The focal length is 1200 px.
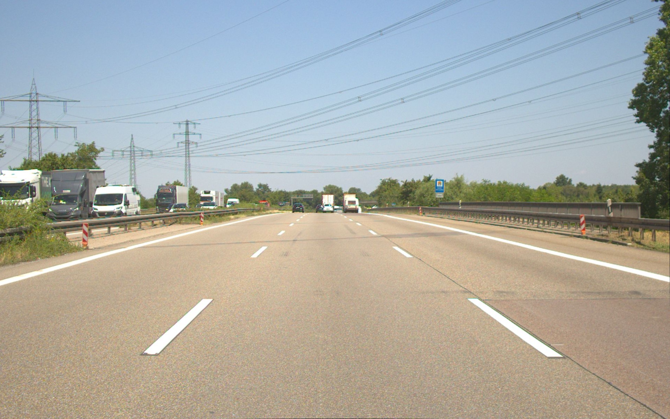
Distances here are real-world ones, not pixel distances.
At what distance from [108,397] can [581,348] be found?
5.14 meters

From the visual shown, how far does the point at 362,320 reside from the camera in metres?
14.5

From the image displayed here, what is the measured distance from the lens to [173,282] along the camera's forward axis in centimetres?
2059

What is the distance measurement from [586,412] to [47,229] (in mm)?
24745

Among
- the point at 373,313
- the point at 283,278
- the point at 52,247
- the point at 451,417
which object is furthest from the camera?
the point at 52,247

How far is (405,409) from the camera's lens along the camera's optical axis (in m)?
8.70

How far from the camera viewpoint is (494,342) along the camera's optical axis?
12.6 meters

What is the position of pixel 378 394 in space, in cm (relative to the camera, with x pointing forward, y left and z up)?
(926, -35, -145)

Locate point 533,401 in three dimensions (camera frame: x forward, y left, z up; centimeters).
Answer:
(906, -152, -147)

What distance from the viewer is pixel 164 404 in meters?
8.83

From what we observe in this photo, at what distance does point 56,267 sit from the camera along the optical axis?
25030 mm

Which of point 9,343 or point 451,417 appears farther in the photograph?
point 9,343

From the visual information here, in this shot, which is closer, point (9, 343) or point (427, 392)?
point (427, 392)

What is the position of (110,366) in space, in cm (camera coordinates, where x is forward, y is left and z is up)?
(1063, 198, -143)

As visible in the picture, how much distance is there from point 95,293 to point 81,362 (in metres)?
7.72

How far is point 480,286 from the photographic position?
20024mm

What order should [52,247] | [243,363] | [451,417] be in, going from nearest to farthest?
[451,417] < [243,363] < [52,247]

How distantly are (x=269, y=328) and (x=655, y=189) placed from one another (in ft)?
151

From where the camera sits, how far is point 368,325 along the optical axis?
14.3m

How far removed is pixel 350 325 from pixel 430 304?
2806 mm

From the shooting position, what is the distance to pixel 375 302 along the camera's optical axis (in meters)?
17.1

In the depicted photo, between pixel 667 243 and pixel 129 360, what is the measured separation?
1038 inches

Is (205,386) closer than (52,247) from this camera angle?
Yes
